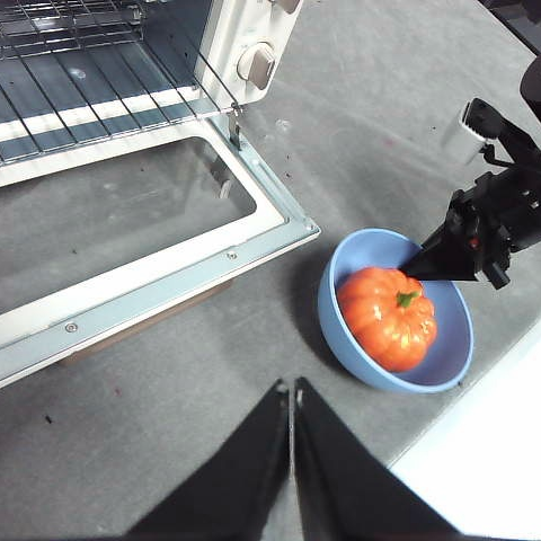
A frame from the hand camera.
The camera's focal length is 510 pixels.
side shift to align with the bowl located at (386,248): right by 81 mm
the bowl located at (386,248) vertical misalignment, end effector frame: down by 68 mm
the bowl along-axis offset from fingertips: 323 mm
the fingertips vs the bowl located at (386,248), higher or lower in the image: lower
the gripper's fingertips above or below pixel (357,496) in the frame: above
